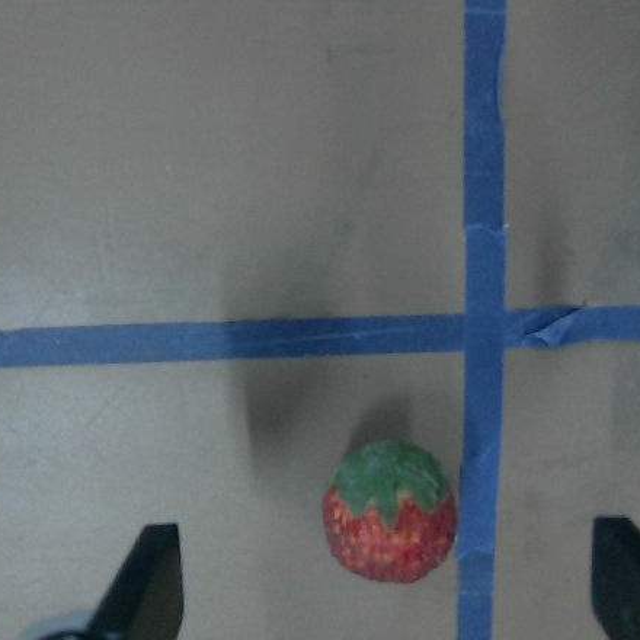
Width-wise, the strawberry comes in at 1.2 in.
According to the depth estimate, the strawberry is 5.9 in from the camera.
